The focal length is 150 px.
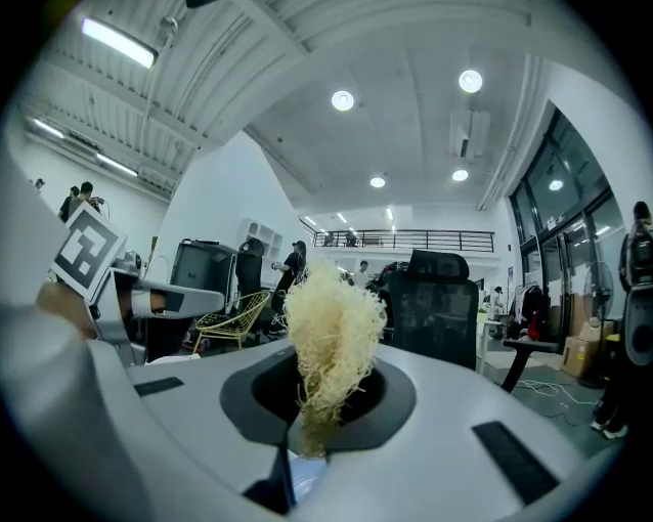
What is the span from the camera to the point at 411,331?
2.021 feet

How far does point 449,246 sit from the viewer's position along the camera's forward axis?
4.484 metres

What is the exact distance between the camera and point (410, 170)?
470.1 centimetres

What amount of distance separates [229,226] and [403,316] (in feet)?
9.361

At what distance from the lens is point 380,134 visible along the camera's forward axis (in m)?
3.863

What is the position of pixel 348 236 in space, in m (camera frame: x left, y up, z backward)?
(-0.962, 1.052, -6.660)

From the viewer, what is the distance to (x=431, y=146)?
3.594 m

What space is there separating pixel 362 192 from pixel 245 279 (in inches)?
240.28

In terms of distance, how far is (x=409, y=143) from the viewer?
150.62 inches

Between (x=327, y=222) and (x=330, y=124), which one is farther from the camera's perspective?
(x=327, y=222)

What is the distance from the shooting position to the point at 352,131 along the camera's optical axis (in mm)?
4007

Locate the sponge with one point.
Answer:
(333,333)

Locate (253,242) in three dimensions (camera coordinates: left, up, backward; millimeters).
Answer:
(655, 169, -1302)

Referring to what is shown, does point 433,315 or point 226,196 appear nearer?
point 433,315

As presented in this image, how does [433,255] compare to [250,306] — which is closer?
[433,255]

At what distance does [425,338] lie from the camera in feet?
1.931

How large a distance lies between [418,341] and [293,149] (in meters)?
6.647

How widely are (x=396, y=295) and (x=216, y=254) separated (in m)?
1.546
